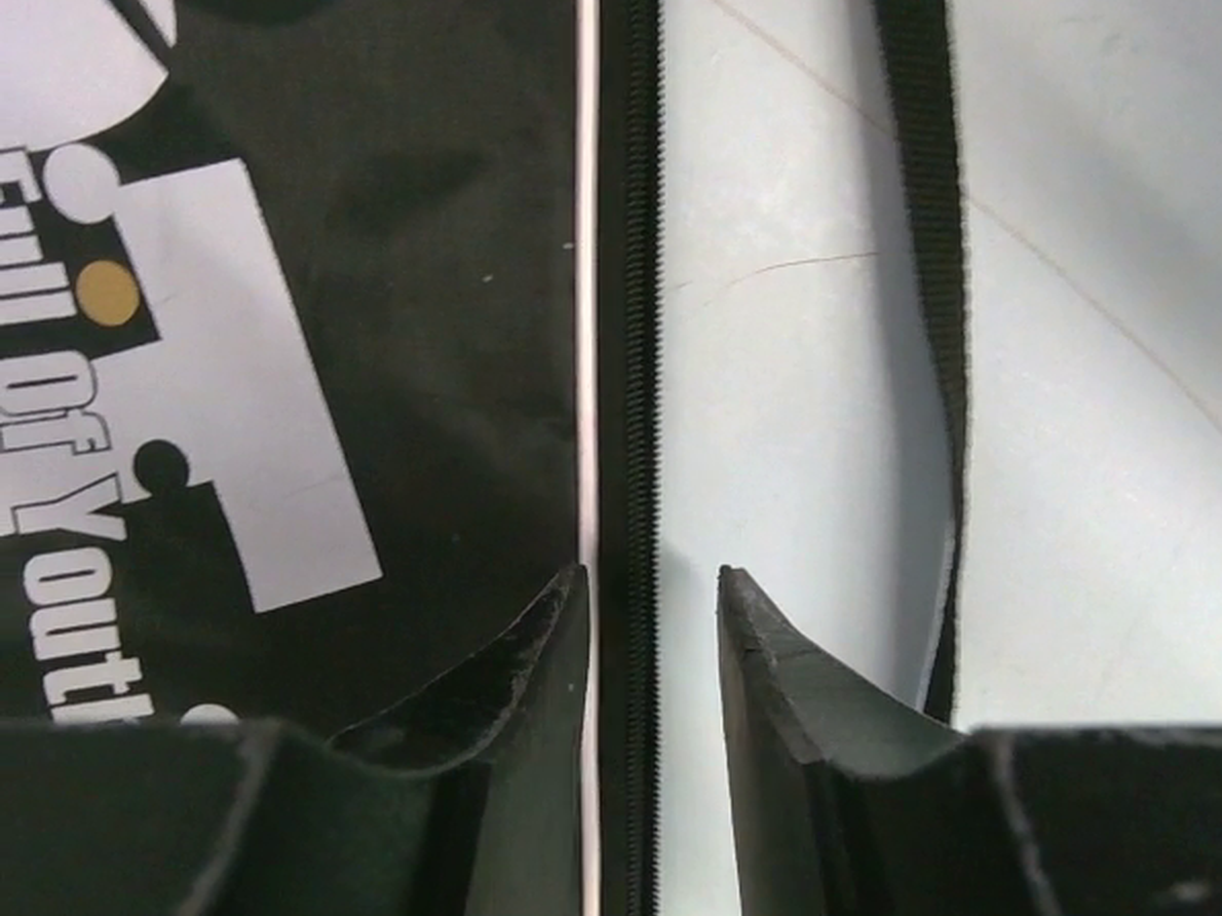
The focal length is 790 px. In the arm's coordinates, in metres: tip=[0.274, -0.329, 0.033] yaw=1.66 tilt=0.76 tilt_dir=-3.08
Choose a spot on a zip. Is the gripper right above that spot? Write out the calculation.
Zip: at (627, 231)
Spot straight below the gripper: (650, 566)
Offset right in the picture: about -0.004 m
Offset up in the picture: about 0.067 m
Picture right, in the arm's axes = (cos(yaw), sin(yaw)) = (cos(1.66), sin(1.66)) = (-0.089, 0.996)
Picture up, in the arm's axes = (-sin(yaw), cos(yaw)) = (-0.996, -0.089)
Move = offset right * picture right + offset up * picture up = -0.004 * (-0.089, 0.996) + 0.067 * (-0.996, -0.089) = (-0.066, -0.010) m
New position = tip + move = (0.274, -0.329) + (-0.066, -0.010) = (0.208, -0.339) m
Length of the move = sqrt((-0.066)^2 + (-0.010)^2) = 0.067 m
Lined up (within 0.02 m)? 0.067 >= 0.02, so no
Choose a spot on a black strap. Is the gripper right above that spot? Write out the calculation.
Black strap: at (914, 70)
Spot straight below the gripper: (650, 566)
Offset right in the picture: about 0.052 m
Offset up in the picture: about 0.097 m
Picture right, in the arm's axes = (cos(yaw), sin(yaw)) = (cos(1.66), sin(1.66)) = (-0.089, 0.996)
Picture up, in the arm's axes = (-sin(yaw), cos(yaw)) = (-0.996, -0.089)
Move = offset right * picture right + offset up * picture up = 0.052 * (-0.089, 0.996) + 0.097 * (-0.996, -0.089) = (-0.101, 0.043) m
New position = tip + move = (0.274, -0.329) + (-0.101, 0.043) = (0.173, -0.286) m
Length of the move = sqrt((-0.101)^2 + 0.043^2) = 0.110 m
Lined up (within 0.02 m)? 0.110 >= 0.02, so no
